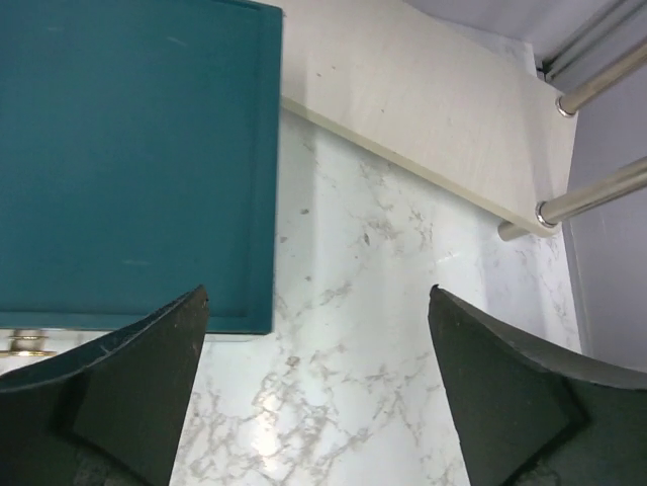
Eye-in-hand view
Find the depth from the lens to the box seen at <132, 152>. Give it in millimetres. about 234 millimetres
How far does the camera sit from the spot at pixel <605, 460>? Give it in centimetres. about 6.1 centimetres
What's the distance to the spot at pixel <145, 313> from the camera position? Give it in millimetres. about 213 millimetres
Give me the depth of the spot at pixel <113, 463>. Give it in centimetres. about 8.3 centimetres
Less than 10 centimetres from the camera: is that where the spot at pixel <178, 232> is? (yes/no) no
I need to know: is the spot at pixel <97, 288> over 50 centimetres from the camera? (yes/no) no
